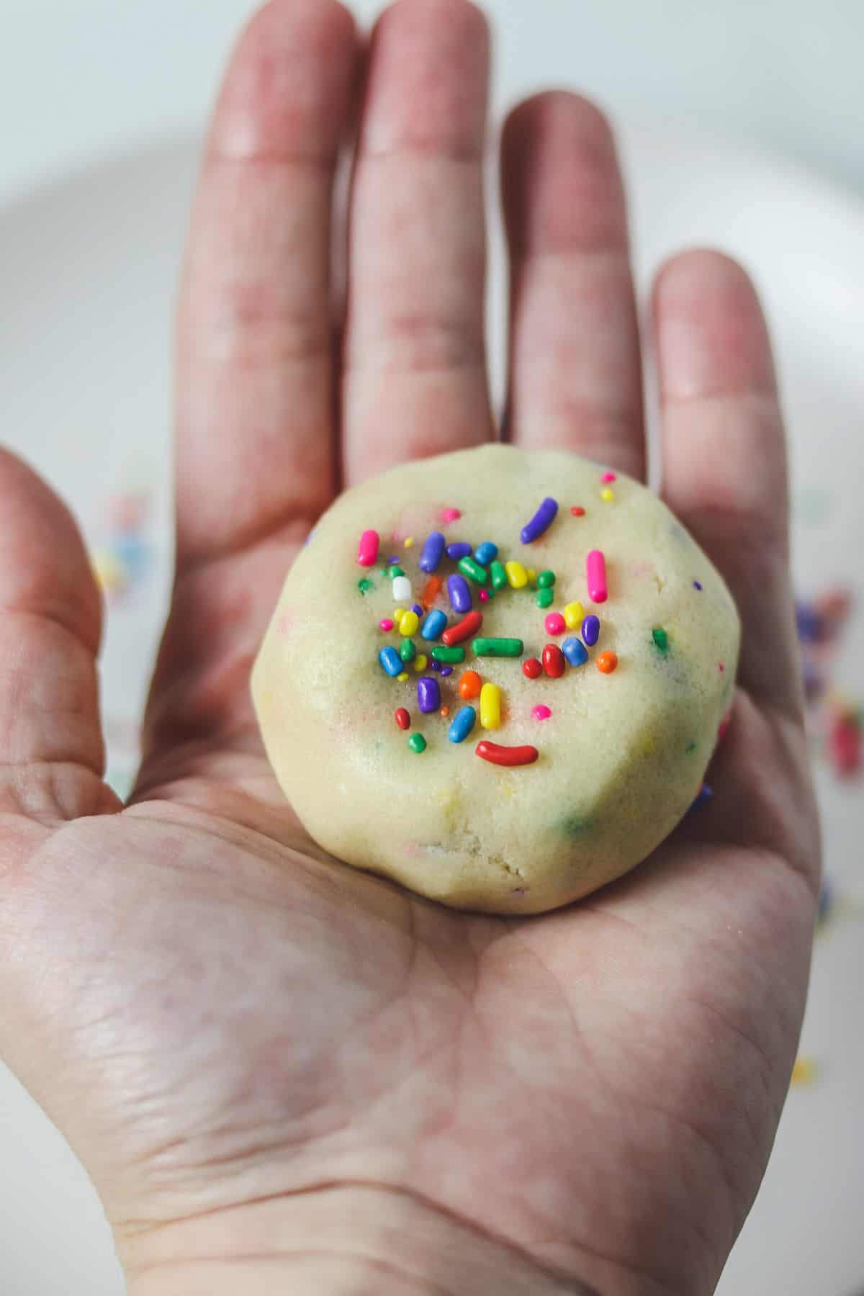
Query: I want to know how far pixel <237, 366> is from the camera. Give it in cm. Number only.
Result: 25.9
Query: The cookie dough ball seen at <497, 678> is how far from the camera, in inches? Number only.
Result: 8.4
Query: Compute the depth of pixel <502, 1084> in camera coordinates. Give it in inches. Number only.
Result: 7.6
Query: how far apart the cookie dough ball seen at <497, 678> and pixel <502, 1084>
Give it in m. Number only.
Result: 0.047
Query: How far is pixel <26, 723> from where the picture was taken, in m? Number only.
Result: 0.209
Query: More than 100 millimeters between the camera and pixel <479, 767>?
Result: Yes.
